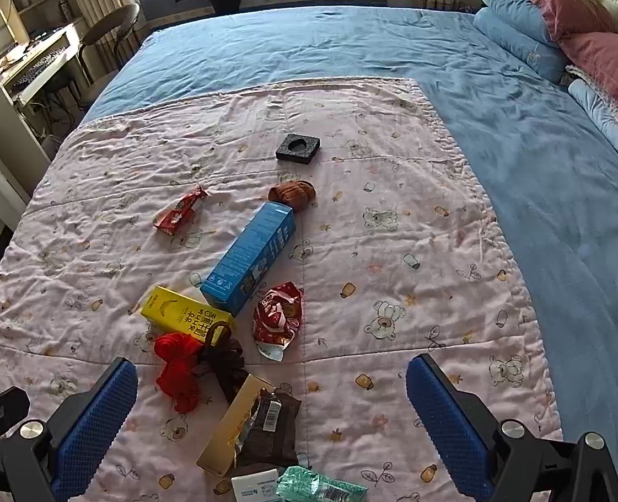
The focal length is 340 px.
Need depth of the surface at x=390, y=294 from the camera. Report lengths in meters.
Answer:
0.460 m
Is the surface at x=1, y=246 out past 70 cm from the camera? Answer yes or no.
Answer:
yes
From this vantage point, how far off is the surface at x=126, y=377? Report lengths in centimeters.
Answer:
10.0 cm
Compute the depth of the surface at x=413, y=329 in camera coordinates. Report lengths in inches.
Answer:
16.7 in
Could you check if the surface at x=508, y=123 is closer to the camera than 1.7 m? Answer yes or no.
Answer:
yes
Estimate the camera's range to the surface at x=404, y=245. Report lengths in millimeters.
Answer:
502 mm
